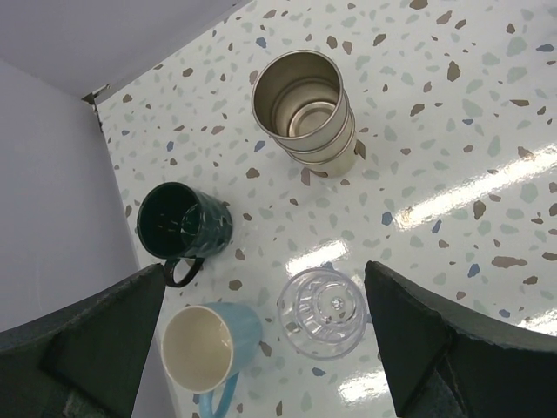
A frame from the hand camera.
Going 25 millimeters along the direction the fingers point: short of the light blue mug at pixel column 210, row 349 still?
Yes.

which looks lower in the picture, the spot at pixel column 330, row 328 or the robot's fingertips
The spot at pixel column 330, row 328.

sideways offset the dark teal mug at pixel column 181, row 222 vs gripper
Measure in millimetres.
left: 129

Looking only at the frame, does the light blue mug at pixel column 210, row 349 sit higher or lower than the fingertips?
Lower.

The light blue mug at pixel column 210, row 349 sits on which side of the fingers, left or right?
left

